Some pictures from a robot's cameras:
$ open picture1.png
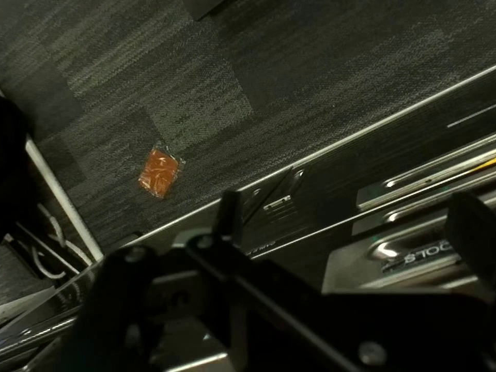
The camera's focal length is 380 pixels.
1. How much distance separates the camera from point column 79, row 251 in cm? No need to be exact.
142
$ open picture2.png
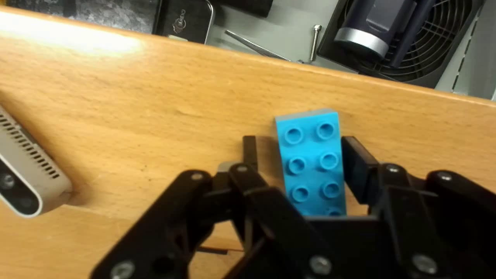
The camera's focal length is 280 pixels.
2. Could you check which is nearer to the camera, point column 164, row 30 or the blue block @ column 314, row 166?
blue block @ column 314, row 166
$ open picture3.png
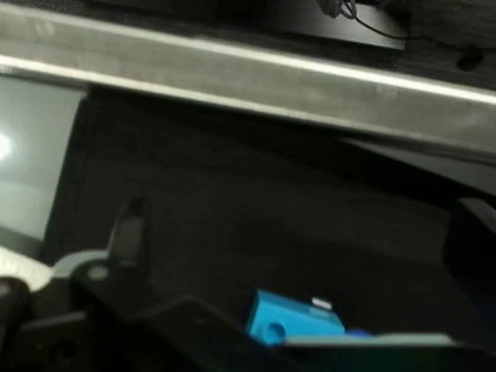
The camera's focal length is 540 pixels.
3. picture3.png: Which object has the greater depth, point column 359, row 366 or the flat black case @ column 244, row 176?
flat black case @ column 244, row 176
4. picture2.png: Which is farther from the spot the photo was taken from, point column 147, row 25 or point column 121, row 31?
point column 147, row 25
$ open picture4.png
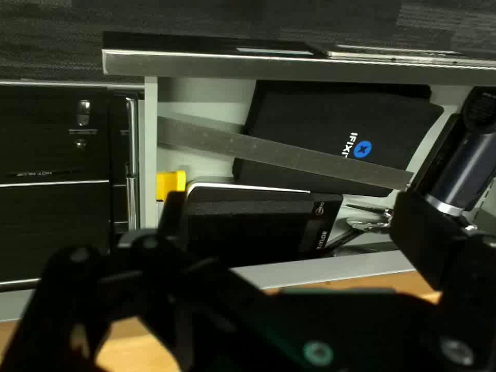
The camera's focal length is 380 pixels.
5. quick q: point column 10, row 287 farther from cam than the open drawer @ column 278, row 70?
Yes.
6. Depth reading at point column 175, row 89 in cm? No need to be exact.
35
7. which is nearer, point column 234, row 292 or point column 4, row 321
point column 234, row 292
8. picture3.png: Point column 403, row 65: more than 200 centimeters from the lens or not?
No.
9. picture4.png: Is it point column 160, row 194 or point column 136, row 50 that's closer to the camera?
point column 136, row 50
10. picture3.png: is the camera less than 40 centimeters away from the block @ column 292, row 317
Yes.
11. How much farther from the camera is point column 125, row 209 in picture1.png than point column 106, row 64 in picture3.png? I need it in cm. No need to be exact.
117
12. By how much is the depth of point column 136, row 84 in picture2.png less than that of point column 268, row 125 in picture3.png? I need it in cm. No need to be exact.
5
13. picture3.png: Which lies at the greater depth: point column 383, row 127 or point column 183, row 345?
point column 383, row 127
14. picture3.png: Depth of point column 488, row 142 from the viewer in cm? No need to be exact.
21
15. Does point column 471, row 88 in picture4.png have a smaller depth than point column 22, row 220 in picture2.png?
No.
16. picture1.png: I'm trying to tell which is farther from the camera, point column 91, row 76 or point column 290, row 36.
point column 91, row 76
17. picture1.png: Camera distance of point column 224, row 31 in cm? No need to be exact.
109
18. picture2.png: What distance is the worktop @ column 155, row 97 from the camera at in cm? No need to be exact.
18
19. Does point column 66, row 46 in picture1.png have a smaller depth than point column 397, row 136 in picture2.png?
No.
